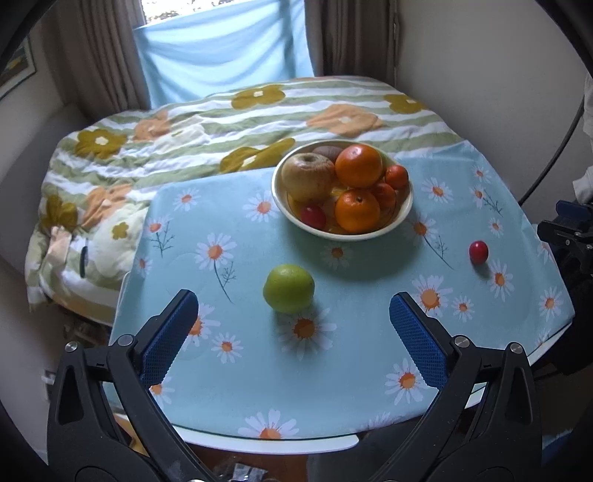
Question: how far away is the spot at (437, 194) from the spot at (143, 127)
Answer in meters.
Answer: 1.307 m

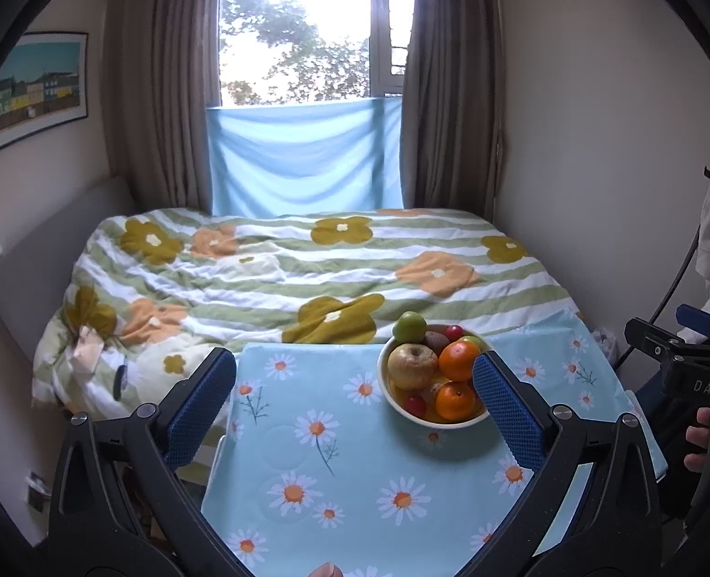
Question: how far away is the spot at (412, 200) from the spot at (499, 381)
Answer in meters.
Answer: 1.569 m

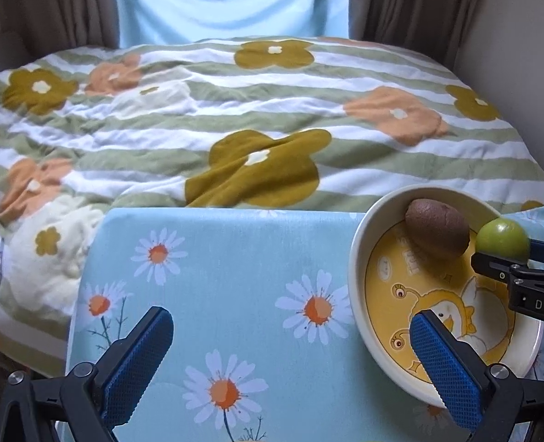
Question: how far away is the spot at (354, 307) from the spot at (221, 263)
Answer in meters.
Answer: 0.114 m

